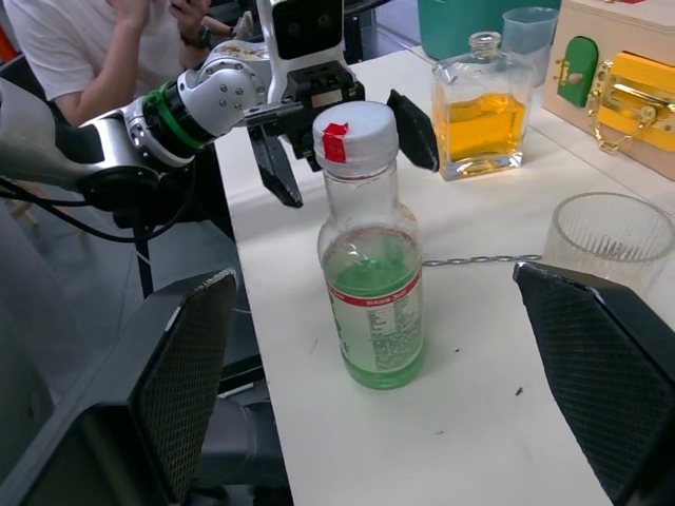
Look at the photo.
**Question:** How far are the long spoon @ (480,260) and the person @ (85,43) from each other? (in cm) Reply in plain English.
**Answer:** That's roughly 97.0 cm.

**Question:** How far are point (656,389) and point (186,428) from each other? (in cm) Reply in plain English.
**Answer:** That's roughly 7.4 cm.

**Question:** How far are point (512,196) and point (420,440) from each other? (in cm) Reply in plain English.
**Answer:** That's roughly 27.9 cm.

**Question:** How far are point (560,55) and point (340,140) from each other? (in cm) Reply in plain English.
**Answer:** That's roughly 44.5 cm.

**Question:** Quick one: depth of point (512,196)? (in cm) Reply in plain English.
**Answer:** Estimated at 43.7 cm.

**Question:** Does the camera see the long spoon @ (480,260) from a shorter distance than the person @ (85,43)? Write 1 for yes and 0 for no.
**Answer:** 1

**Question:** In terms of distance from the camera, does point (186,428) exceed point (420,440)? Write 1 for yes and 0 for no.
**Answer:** 0

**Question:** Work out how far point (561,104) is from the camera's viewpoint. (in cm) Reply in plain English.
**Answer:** Depth: 51.1 cm.

